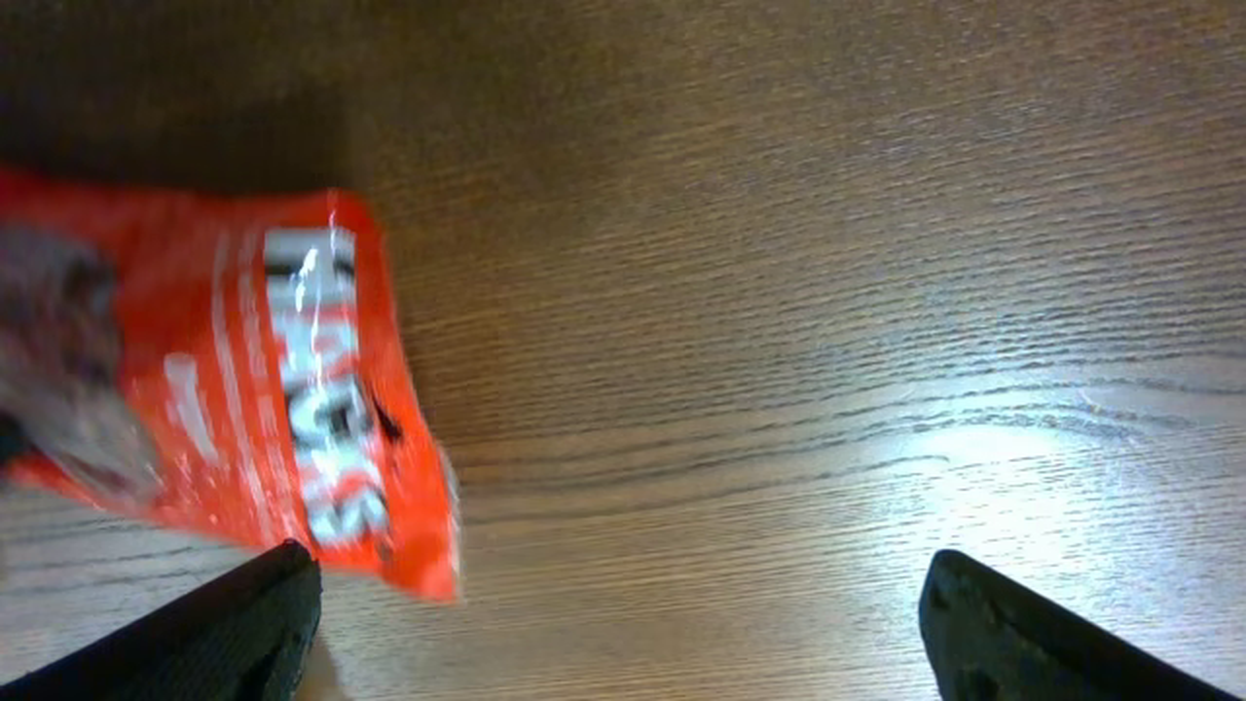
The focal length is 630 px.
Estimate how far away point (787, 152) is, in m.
0.156
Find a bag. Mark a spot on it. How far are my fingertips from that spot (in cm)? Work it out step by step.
Where the fingertips would meet: at (616, 580), depth ≈ 9.5 cm
Bag: at (209, 396), depth ≈ 14.7 cm
Forward = object depth - fingertip depth = 14.7 - 9.5 = 5.2 cm
Right of the fingertips ≈ -9.5 cm
Down from the fingertips ≈ -2.4 cm
Straight-line distance = sqrt(forward^2 + right^2 + down^2) = sqrt(5.2^2 + (-9.5)^2 + (-2.4)^2) = 11.1 cm
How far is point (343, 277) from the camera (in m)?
0.144
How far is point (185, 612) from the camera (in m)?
0.070
